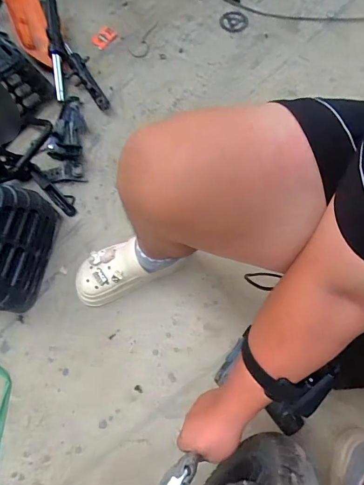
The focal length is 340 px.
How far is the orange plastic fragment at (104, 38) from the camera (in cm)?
102.0
